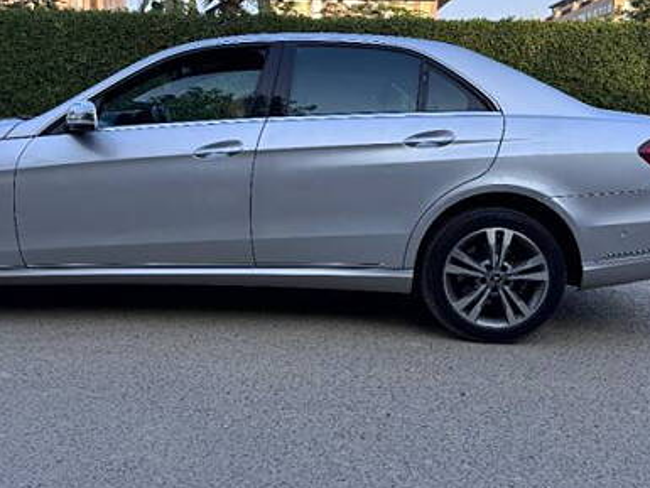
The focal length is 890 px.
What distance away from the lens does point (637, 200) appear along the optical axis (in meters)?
4.75

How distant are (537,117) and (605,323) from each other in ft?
4.67

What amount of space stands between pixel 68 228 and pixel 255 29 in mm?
7113

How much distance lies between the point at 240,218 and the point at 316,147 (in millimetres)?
552

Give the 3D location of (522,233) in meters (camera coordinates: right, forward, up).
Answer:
(1.03, 4.76, 0.06)

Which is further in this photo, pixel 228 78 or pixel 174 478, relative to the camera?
pixel 228 78

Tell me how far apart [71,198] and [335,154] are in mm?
1430

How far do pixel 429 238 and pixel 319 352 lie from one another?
845 millimetres

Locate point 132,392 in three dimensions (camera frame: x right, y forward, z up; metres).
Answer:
(-0.86, 3.97, -0.66)

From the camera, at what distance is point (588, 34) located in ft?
36.4

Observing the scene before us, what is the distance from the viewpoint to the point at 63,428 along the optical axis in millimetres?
3554

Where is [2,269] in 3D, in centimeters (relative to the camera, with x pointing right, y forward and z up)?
(-176, 477, -14)

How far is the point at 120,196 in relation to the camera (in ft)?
15.4

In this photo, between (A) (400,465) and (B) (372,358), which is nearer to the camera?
(A) (400,465)

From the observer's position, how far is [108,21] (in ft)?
35.6

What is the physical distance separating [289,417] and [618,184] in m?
2.19

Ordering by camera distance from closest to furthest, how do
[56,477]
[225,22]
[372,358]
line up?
[56,477]
[372,358]
[225,22]

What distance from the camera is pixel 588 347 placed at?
4.98 m

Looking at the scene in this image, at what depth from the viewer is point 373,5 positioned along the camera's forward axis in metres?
13.2

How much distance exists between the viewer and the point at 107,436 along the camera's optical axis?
3.49m

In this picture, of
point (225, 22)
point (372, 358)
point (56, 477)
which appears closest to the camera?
point (56, 477)

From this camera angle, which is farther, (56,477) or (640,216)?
(640,216)

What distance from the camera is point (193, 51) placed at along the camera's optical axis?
4907mm
